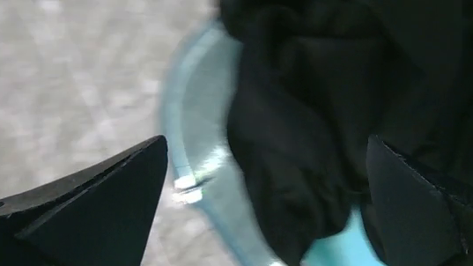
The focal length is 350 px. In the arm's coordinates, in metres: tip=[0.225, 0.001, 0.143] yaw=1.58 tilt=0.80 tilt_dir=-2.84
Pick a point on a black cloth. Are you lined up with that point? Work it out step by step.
Black cloth: pixel (387, 15)
Where the gripper would land if lowered vertically: (295, 125)
Offset right in the picture ~ 0.049 m
Offset up in the picture ~ 0.059 m
Picture right, in the arm's axes = (cos(yaw), sin(yaw)) = (cos(1.58), sin(1.58)) = (-0.009, 1.000)
Picture up, in the arm's axes = (-sin(yaw), cos(yaw)) = (-1.000, -0.009)
Move = offset right * picture right + offset up * picture up = 0.049 * (-0.009, 1.000) + 0.059 * (-1.000, -0.009) = (-0.059, 0.048) m
Target = tip + move = (0.225, 0.001) + (-0.059, 0.048) = (0.166, 0.049) m
Distance to move = sqrt((-0.059)**2 + 0.048**2) = 0.076 m
Lined up (within 0.02 m)? 0.076 >= 0.02, so no
